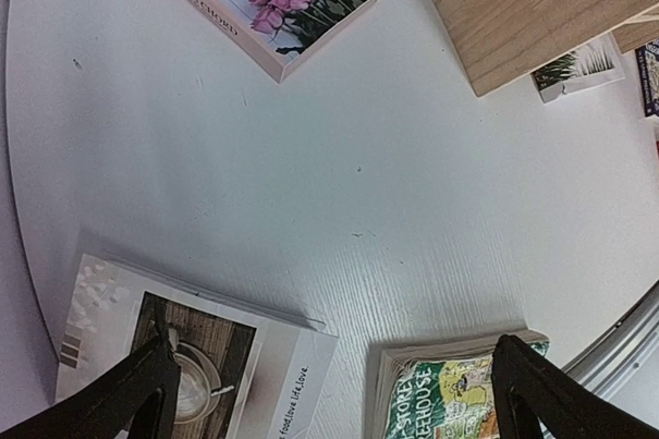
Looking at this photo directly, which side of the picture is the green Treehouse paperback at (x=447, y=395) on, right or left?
right
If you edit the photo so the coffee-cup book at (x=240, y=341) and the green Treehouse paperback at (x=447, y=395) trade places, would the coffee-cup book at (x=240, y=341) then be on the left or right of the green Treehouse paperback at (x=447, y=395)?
right
